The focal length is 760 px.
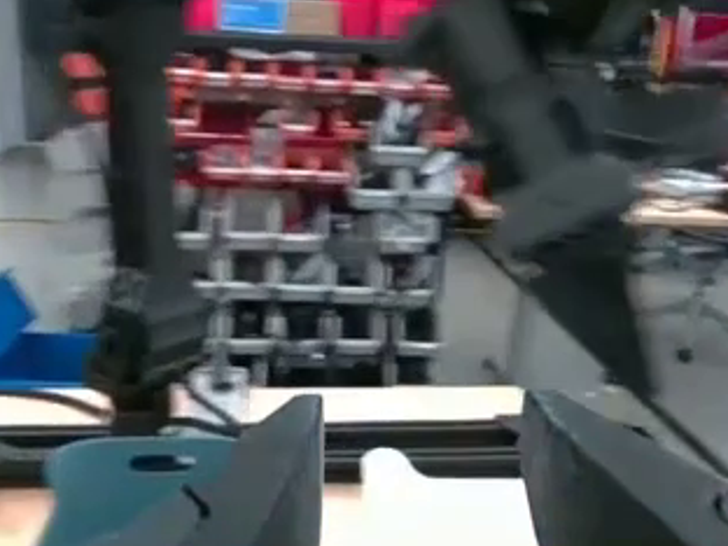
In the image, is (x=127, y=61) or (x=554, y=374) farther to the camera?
(x=554, y=374)

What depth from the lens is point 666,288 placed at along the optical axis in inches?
171.33

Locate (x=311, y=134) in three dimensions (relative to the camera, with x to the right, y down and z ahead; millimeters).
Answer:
(-168, -437, 2392)

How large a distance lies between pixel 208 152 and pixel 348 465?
75.44 inches

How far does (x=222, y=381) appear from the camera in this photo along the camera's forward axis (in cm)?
76.0

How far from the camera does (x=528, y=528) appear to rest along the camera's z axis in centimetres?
55.2

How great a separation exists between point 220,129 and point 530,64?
7.204ft

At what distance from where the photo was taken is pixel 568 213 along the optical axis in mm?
294

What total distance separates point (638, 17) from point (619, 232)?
97 millimetres

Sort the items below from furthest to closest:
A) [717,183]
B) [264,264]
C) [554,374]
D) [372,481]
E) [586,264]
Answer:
[554,374], [717,183], [264,264], [372,481], [586,264]

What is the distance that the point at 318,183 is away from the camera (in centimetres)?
236.8

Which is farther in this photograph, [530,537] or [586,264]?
[530,537]

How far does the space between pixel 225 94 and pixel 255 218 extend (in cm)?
41.5

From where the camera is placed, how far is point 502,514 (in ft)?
1.82

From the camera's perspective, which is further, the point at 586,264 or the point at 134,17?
the point at 134,17

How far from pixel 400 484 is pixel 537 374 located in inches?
110.90

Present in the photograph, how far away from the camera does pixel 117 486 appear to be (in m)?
0.53

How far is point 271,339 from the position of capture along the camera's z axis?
238.1 centimetres

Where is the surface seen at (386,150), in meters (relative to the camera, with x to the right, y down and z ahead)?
(0.066, -0.373, 2.318)

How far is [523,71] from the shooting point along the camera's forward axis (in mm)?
354

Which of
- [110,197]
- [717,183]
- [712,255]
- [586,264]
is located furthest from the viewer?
[712,255]

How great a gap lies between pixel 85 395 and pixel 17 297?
80.06 inches

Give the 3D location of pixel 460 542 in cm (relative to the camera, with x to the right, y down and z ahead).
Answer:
(7.0, 19.6, 54.4)
